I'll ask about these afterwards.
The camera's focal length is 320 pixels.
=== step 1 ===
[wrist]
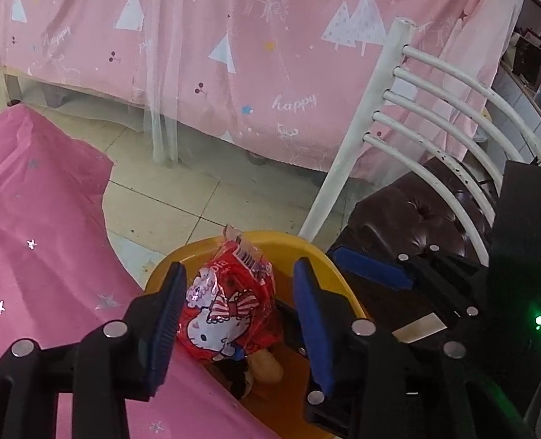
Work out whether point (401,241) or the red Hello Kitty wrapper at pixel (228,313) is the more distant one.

point (401,241)

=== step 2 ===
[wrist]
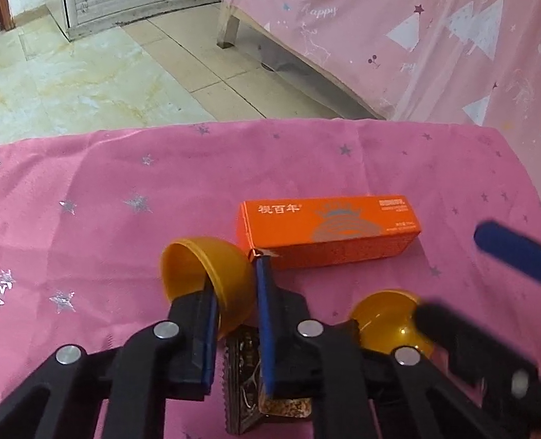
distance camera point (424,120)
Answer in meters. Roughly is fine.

0.96

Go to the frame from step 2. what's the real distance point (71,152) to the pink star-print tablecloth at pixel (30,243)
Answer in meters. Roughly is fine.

0.06

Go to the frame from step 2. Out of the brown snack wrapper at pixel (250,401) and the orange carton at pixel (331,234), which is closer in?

brown snack wrapper

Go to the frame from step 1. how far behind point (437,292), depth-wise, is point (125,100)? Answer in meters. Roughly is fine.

0.82

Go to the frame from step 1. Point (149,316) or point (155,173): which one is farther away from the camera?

point (155,173)

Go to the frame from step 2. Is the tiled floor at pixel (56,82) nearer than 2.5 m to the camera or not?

Yes

